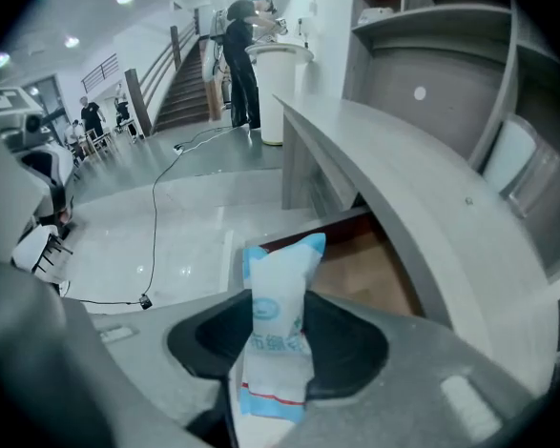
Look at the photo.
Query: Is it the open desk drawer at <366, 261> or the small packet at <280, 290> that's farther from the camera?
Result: the open desk drawer
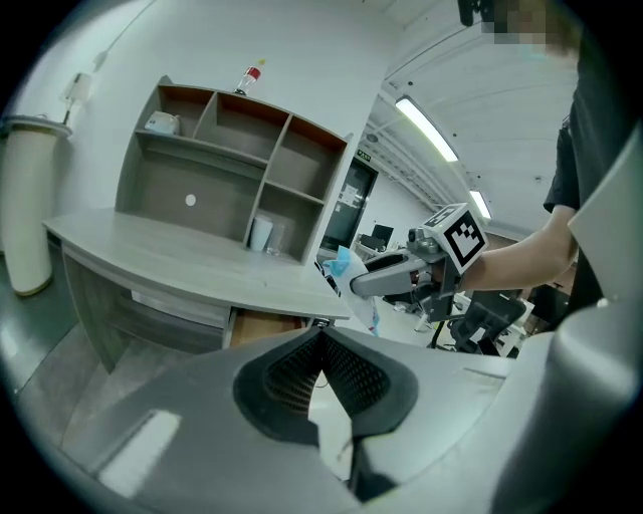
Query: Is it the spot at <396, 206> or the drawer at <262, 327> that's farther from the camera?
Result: the spot at <396, 206>
